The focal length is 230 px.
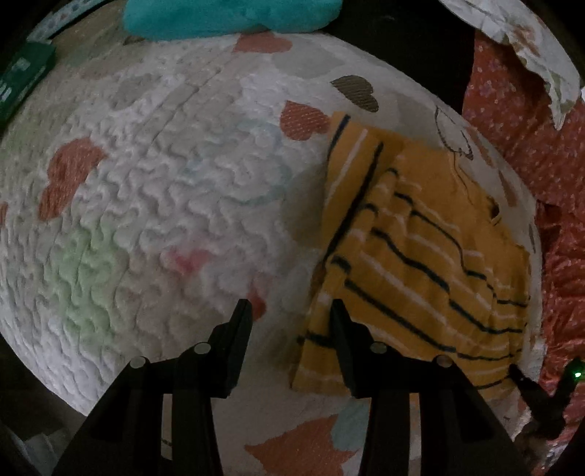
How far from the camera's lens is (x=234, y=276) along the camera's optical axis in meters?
0.154

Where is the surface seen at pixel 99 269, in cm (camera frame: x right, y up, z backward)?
(-14.5, -1.8, -12.4)

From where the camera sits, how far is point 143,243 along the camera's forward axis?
0.141 m

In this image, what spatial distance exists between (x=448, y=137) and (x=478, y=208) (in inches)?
5.85

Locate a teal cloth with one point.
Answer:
[226,18]

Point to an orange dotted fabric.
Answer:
(530, 146)

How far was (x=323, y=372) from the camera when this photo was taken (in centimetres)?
12.3

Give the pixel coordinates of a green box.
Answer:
(22,76)

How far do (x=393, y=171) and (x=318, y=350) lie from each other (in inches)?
6.20

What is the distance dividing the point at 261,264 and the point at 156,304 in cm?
8.2

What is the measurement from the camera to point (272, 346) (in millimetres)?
146

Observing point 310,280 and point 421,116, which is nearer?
point 310,280

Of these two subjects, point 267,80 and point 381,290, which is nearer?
point 381,290

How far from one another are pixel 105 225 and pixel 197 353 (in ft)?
0.461

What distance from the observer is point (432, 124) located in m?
0.278

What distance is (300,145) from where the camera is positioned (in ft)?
0.665

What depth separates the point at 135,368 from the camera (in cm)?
6.1

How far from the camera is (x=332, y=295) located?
12.7 cm

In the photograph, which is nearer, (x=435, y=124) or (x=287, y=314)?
(x=287, y=314)

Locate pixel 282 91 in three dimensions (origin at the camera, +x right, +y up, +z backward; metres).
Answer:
(-0.010, 0.181, -0.220)
